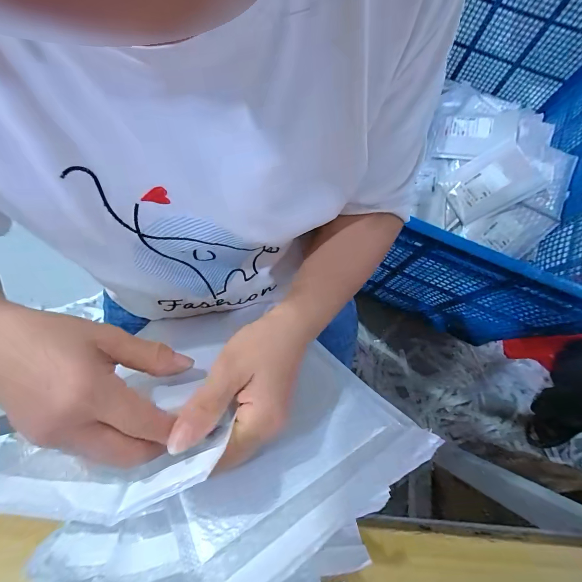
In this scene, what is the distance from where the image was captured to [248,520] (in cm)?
19.4

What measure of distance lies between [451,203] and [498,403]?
2.141ft

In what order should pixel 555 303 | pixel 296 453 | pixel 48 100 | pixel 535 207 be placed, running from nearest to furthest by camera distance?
pixel 48 100, pixel 296 453, pixel 555 303, pixel 535 207

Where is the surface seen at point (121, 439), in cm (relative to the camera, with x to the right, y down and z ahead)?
(-10.3, 9.0, 18.3)

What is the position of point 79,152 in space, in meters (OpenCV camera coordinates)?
(-0.135, -0.088, 0.194)

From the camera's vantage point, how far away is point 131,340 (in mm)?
216

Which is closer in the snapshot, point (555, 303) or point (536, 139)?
point (555, 303)

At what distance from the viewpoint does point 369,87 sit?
198 millimetres

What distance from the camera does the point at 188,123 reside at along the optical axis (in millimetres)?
194

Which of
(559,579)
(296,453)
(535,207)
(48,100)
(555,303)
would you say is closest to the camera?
(48,100)

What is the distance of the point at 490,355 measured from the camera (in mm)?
1011

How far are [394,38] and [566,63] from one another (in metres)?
1.23

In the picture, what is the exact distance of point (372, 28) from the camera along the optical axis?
0.593ft

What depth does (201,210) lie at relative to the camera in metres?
0.23

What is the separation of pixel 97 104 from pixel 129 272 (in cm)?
14.3

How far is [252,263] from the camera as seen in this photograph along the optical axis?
1.095ft

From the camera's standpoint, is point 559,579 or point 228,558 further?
point 559,579

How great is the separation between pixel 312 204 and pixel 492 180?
834 mm

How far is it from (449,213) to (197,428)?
0.92 metres

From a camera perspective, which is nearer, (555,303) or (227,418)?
(227,418)

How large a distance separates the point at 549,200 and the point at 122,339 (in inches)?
41.45

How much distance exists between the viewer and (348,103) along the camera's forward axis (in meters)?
0.20

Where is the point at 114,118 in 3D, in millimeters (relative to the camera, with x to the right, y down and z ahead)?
(-108, -105, 187)
